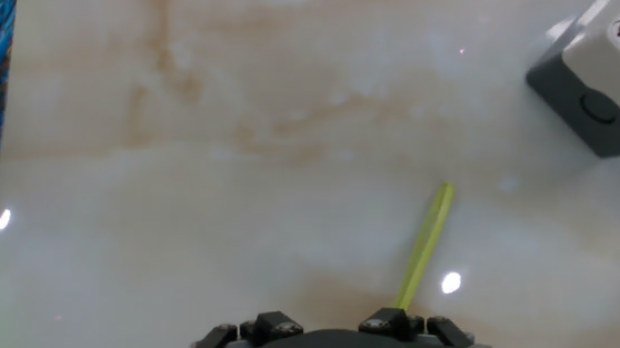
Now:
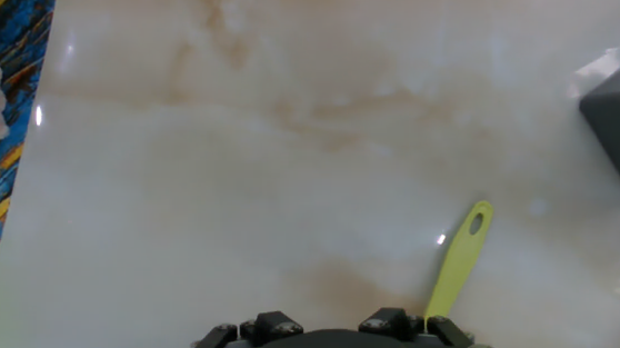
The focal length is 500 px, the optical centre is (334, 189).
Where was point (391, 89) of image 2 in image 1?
[344, 96]
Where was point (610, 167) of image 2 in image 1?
[570, 133]
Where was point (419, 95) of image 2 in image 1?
[372, 97]
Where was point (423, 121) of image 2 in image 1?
[381, 121]
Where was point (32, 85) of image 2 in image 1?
out of view
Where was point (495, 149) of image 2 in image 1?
[455, 136]
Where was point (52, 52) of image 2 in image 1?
[10, 119]
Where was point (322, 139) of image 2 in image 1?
[287, 156]
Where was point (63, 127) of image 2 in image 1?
[29, 189]
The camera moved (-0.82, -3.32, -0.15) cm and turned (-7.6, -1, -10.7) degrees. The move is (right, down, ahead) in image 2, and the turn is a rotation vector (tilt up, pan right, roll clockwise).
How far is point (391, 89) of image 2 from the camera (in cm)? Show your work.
In image 1: (344, 96)
Lens distortion: small
With the camera's turn undone = (344, 96) rotated by (7.6, 1, 10.7) degrees = (377, 30)
Parallax in y = 30 − 89 = -59 px
Pixels from centre = 30 − 189 = -159 px
Depth = (focal length × move down − pixels from centre × move ahead) / parallax = (500 × (-3.32) − (-159) × (-0.15)) / (-59) = (-1660 − 23.85) / (-59) = -1683.85 / (-59) = 28.5 cm
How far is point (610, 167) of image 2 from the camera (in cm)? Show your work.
In image 1: (570, 133)
Lens distortion: small
With the camera's turn undone = (570, 133) rotated by (7.6, 1, 10.7) degrees = (598, 111)
Parallax in y = 111 − 167 = -56 px
Pixels from centre = 111 − 189 = -78 px
Depth = (focal length × move down − pixels from centre × move ahead) / parallax = (500 × (-3.32) − (-78) × (-0.15)) / (-56) = (-1660 − 11.7) / (-56) = -1671.7 / (-56) = 29.9 cm
